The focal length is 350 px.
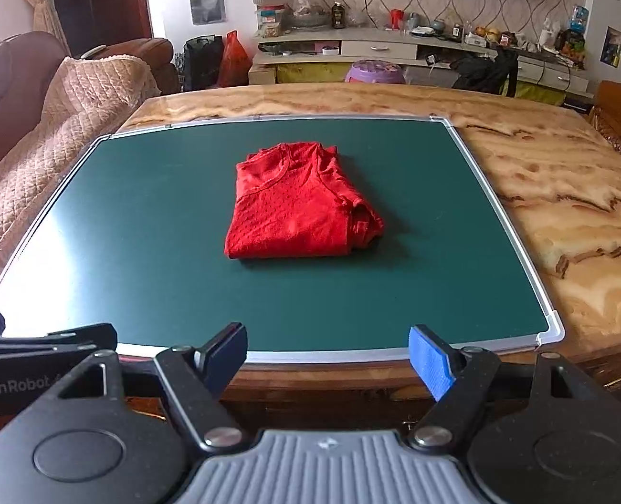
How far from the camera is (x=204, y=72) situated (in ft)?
6.766

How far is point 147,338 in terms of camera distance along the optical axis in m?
0.399

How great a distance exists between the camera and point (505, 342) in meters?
0.374

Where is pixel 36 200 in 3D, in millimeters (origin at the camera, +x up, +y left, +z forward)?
(155, 831, 835)

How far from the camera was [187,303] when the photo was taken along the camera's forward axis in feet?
1.427

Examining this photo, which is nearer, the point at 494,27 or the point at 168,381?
the point at 168,381

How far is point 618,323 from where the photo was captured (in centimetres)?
38.1

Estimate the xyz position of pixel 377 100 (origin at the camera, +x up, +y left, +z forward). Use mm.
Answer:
(401, -173, 873)

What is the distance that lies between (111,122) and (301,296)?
4.078 feet

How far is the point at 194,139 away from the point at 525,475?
31.50 inches

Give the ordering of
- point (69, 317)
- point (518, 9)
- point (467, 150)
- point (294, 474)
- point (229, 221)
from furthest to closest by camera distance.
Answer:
point (518, 9), point (467, 150), point (229, 221), point (69, 317), point (294, 474)

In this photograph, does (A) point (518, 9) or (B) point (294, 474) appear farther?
(A) point (518, 9)

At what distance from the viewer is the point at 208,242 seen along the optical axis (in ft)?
1.676

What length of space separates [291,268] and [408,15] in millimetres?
2307

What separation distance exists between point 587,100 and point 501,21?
89.6 centimetres

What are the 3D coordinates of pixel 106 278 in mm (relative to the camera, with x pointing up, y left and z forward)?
(-39, 304, 467)

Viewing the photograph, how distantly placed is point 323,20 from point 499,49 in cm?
111.0

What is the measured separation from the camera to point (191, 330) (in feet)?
1.336

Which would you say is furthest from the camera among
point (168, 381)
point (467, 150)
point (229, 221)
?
point (467, 150)

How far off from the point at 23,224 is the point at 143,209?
57.2 cm

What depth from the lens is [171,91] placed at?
1638 millimetres

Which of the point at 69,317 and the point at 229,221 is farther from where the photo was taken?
the point at 229,221

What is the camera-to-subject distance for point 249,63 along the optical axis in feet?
6.875
